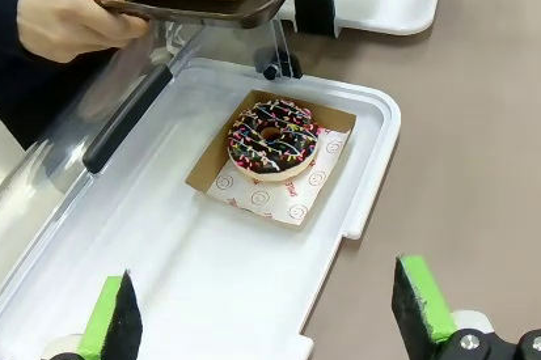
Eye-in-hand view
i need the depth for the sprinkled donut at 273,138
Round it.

48 centimetres

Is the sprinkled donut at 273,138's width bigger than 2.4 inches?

yes

